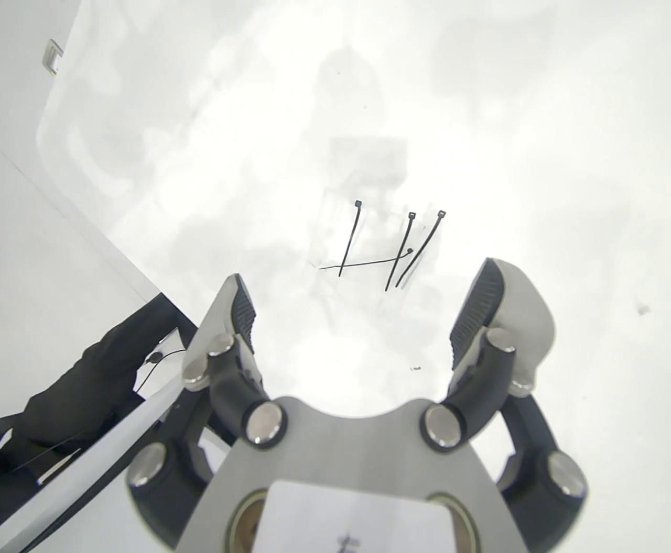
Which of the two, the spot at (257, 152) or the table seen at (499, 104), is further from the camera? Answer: The spot at (257, 152)
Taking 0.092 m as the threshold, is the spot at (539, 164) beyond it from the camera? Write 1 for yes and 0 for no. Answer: 1
